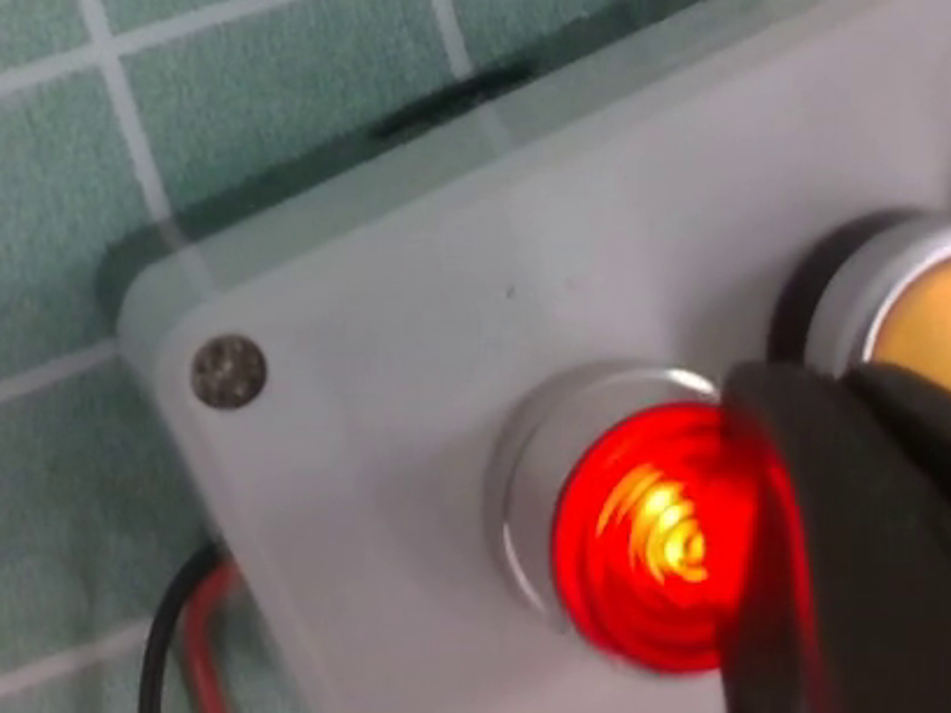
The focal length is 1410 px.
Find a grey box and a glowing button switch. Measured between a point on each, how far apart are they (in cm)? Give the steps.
Grey box: at (478, 287), depth ~ 12.5 cm
Glowing button switch: at (651, 537), depth ~ 11.5 cm
Difference across the image ~ 2.3 cm
Depth difference = 12.5 - 11.5 = 1.0 cm
Distance = sqrt(difference across the image**2 + depth difference**2) = sqrt(2.3**2 + 1.0**2) = 2.5 cm
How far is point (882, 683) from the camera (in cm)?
7.5
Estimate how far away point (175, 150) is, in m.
0.183
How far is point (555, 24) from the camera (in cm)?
19.1
